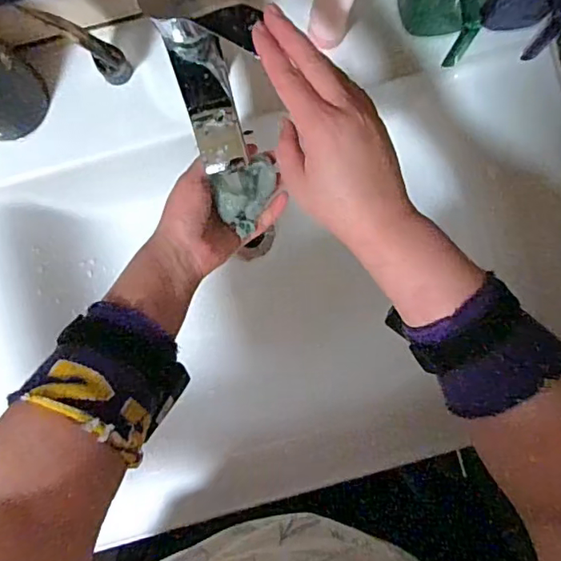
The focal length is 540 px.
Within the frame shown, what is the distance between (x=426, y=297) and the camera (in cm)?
34.1

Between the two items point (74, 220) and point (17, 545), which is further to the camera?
point (74, 220)

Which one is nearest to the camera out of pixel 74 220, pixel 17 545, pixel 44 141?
pixel 17 545

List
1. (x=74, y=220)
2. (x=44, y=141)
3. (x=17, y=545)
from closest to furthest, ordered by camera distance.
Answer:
(x=17, y=545), (x=44, y=141), (x=74, y=220)

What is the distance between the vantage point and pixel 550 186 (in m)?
0.559

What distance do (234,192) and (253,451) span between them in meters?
0.284

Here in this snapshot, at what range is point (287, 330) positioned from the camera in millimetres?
673

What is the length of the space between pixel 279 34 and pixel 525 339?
0.250m

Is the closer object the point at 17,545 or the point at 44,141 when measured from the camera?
the point at 17,545

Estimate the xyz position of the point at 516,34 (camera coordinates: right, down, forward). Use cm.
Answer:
(22.5, -23.7, 51.0)

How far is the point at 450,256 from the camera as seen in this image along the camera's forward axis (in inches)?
13.77

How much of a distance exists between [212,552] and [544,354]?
0.288 m

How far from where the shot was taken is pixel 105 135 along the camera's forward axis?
1.792 ft

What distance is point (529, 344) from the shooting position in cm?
32.6

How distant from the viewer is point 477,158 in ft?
1.901

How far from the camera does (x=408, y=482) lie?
0.536 m

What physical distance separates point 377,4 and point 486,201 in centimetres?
23.5

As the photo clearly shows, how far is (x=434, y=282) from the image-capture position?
0.341m

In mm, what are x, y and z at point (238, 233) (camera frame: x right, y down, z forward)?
(-39, -45, 496)

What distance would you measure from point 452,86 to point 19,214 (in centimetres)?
47.1

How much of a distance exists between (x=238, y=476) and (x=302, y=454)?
0.233 ft

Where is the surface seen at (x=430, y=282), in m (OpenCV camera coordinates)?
(0.094, 0.001, 0.341)

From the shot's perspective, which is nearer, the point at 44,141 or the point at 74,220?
the point at 44,141
